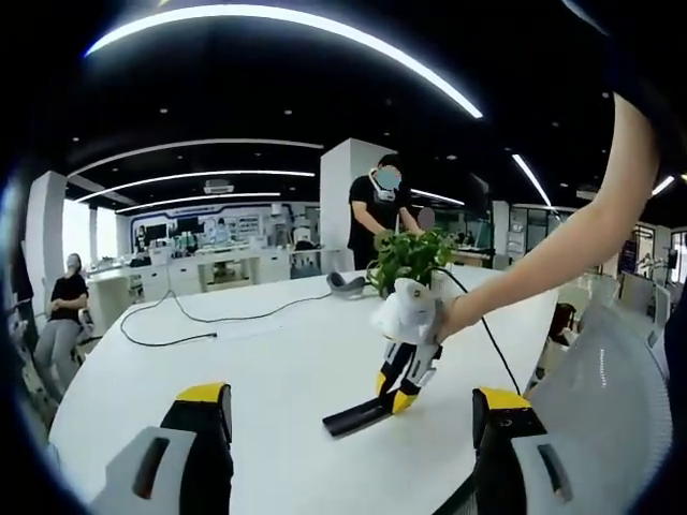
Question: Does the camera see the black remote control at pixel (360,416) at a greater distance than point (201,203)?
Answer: No.

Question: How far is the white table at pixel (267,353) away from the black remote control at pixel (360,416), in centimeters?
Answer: Roughly 28.1 centimeters.

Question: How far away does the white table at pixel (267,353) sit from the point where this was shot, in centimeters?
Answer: Roughly 47.6 centimeters.

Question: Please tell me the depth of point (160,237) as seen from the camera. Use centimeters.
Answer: Roughly 239.5 centimeters.

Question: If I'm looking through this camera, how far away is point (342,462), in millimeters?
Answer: Roughly 218 millimeters.

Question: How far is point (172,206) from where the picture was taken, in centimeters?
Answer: Roughly 269.7 centimeters.

